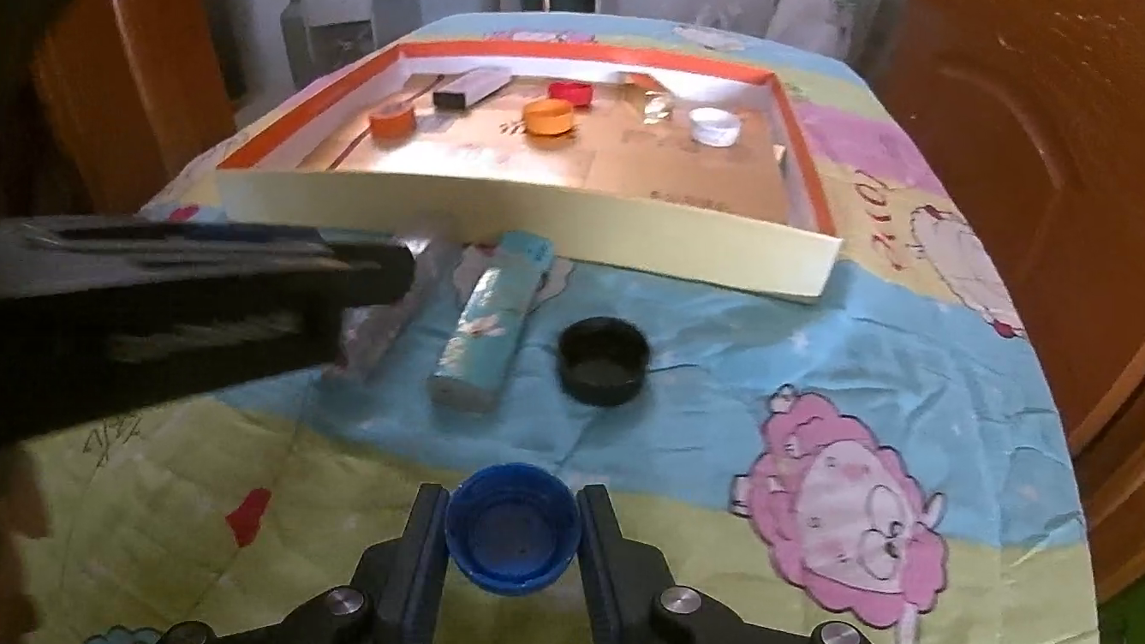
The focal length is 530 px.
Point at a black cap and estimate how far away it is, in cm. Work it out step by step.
Location: (605, 354)
Opposite edges: (557, 361), (648, 361)
Size in pixels = 648 - 557 = 91 px
Actual size ≈ 2.9 cm
Depth = focal length * actual size / size in pixels = 530 * 2.9 / 91 = 16.9 cm
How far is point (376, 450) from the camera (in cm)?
15.9
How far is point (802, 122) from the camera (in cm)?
32.8
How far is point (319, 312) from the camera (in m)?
0.087
